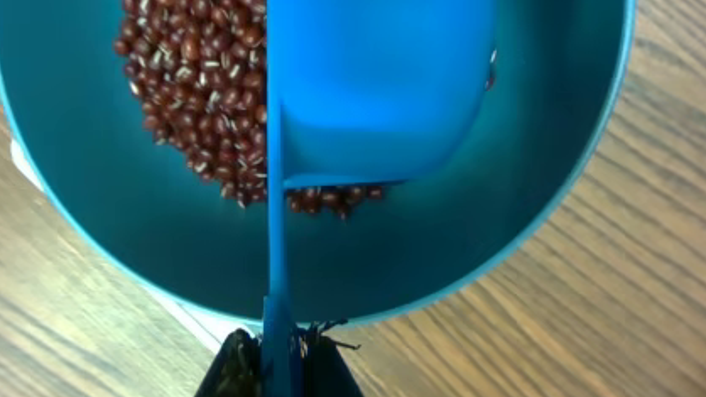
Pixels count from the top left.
Along the viewing direction, how far away is the surface at (559, 281) in centimeters?
Answer: 25.1 cm
The surface at (661, 306) and the surface at (342, 213): which is further from the camera?
Answer: The surface at (661, 306)
what's the real distance the surface at (556, 326) to the surface at (342, 213)
(Unit: centimeters)
Answer: 12.2 cm
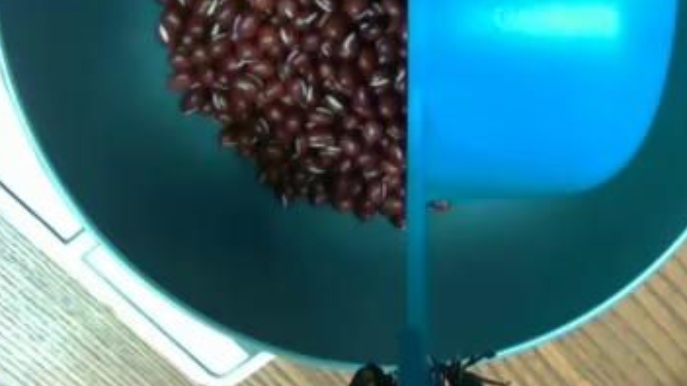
Along the viewing direction, how far away is the surface at (358, 129) in centimeters?
Answer: 18.2 cm
The surface at (28, 193) and the surface at (684, 127): which is further from the camera?
Answer: The surface at (28, 193)
what's the real distance the surface at (358, 129) to the surface at (108, 363)
(Unit: centimeters)
Answer: 14.7 cm
